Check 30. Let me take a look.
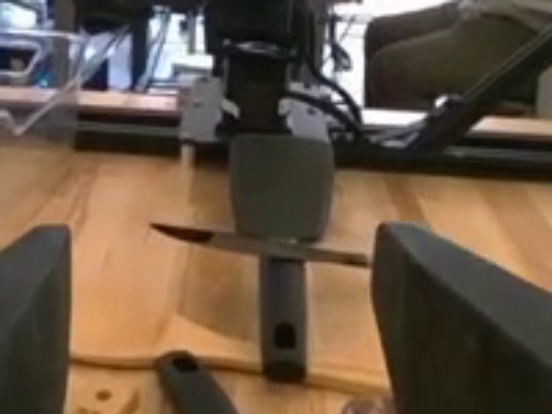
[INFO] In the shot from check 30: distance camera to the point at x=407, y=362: 10 centimetres.
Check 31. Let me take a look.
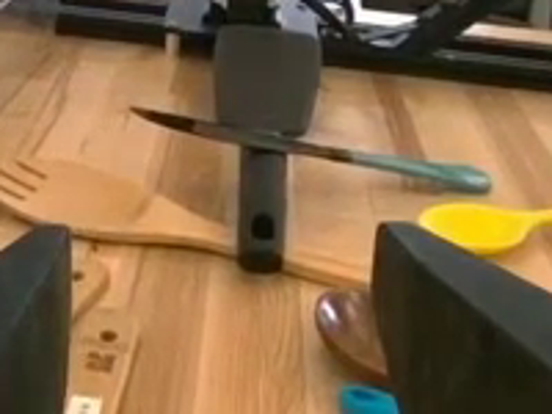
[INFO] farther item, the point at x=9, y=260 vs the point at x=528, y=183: The point at x=528, y=183.
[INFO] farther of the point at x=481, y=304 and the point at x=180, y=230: The point at x=180, y=230.
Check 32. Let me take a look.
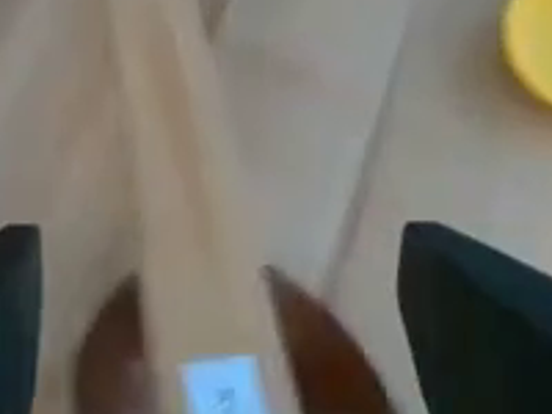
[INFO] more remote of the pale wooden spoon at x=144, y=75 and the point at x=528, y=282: The pale wooden spoon at x=144, y=75.
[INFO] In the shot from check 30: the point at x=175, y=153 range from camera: 78 centimetres.
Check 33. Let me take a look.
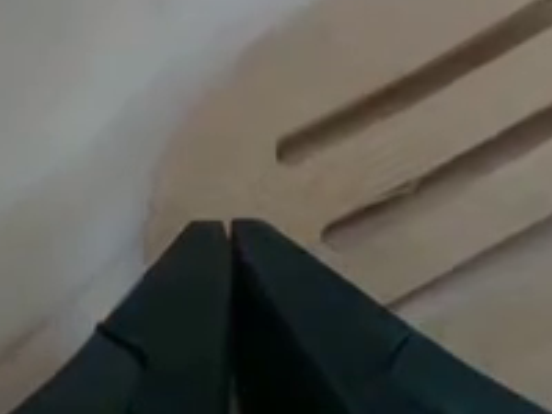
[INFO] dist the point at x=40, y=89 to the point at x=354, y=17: 4 centimetres.
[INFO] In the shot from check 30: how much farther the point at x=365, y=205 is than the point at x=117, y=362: 24 centimetres.
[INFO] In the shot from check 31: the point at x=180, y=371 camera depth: 38 centimetres.
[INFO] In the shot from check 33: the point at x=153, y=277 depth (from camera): 9 centimetres.
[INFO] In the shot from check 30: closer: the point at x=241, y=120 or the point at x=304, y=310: The point at x=304, y=310.
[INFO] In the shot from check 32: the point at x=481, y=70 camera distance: 23 centimetres.
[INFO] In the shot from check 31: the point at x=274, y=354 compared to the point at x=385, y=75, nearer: The point at x=274, y=354.
